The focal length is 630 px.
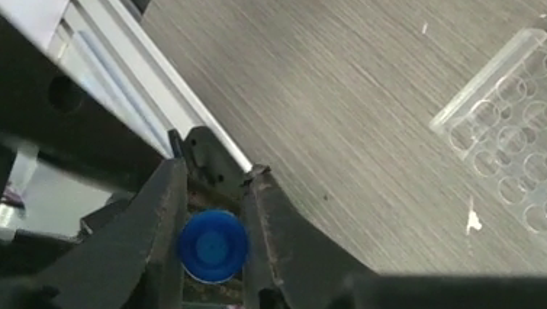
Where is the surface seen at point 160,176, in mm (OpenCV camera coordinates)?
(-23, 4, 126)

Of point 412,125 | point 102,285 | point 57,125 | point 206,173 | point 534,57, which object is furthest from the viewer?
point 206,173

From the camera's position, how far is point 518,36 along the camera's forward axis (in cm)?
33.0

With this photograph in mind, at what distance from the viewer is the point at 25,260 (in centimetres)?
12.9

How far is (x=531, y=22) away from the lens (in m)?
0.36

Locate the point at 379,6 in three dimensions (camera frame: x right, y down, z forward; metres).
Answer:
(0.069, -0.098, 0.413)

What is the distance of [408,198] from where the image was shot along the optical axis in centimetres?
42.2

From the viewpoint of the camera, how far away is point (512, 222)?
15.07 inches

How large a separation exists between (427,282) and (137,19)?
0.57m

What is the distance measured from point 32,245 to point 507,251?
12.60 inches

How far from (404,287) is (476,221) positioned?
380 mm

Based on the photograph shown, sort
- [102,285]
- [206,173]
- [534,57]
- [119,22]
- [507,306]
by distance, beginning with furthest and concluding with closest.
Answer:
1. [119,22]
2. [206,173]
3. [534,57]
4. [102,285]
5. [507,306]

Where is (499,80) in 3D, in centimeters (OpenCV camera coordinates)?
(13.0, -4.3, 37.0)

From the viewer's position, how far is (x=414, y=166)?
41.6cm

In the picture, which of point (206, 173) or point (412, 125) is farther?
point (206, 173)

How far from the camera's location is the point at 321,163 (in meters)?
0.46

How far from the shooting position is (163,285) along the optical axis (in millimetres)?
82

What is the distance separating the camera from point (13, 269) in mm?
128

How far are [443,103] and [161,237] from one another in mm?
329

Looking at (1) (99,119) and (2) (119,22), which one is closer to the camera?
(1) (99,119)

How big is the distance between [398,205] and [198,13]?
0.746 feet

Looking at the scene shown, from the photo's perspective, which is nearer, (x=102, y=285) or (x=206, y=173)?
(x=102, y=285)
